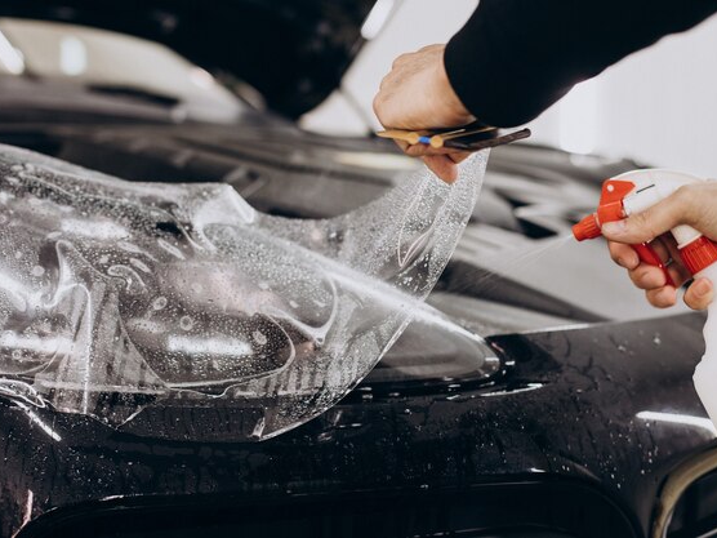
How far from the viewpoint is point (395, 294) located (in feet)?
3.02

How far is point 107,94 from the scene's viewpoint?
2029mm

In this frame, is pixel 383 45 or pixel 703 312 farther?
pixel 383 45

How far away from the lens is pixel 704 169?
4.32m

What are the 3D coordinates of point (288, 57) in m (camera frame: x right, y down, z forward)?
(-0.21, -0.63, 2.37)

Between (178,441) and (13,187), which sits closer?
(178,441)

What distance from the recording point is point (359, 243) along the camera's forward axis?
3.54 feet

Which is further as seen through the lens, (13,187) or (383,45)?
(383,45)

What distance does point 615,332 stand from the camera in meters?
1.13

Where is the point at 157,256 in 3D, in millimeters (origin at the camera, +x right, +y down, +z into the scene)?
(-248, -16, 981)

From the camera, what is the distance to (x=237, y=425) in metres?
0.84

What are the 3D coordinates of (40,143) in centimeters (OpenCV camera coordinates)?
(-63, -25, 156)

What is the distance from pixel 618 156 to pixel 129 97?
1.29 meters

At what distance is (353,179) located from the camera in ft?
5.26

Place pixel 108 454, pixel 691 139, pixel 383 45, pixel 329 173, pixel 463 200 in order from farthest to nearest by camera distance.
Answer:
pixel 691 139 > pixel 383 45 > pixel 329 173 > pixel 463 200 > pixel 108 454

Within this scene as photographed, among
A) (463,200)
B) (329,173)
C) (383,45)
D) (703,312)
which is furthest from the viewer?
(383,45)

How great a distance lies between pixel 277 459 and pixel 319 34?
66.5 inches

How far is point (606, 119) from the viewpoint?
501cm

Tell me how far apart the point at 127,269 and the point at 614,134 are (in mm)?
4493

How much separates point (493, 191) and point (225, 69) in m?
1.05

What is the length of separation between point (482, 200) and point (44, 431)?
992 mm

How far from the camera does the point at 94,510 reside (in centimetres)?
77

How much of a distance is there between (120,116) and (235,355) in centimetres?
122
